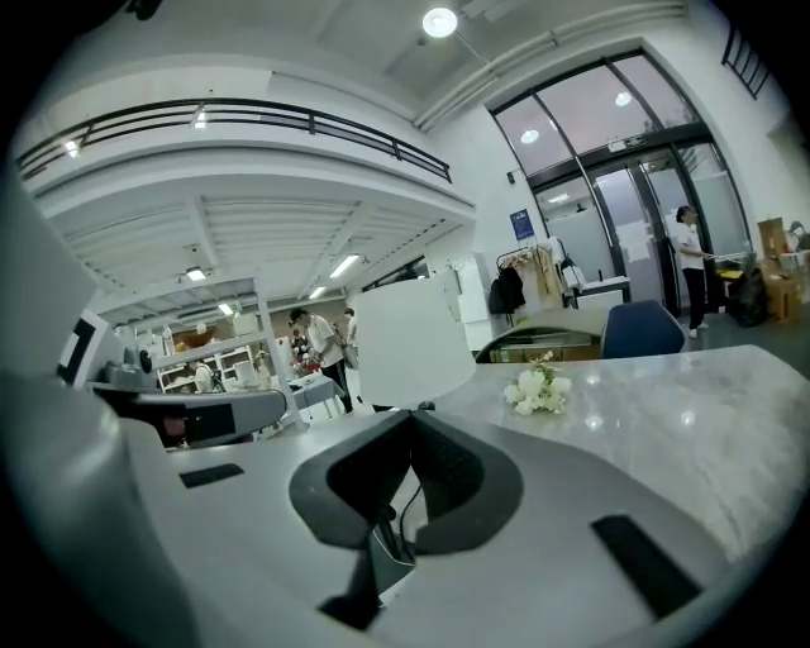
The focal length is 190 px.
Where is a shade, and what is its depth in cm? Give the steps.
Location: (413, 339)
Opposite edges: (397, 282), (423, 402)
Size in the image = sqrt((423 - 397)^2 + (402 - 282)^2) = 123 px
Physical size ≈ 17.4 cm
Depth = focal length * physical size / size in the image = 190 * 17.4 / 123 = 26.9 cm
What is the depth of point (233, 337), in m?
0.98
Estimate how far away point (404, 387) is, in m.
0.25
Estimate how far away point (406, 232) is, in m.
3.72
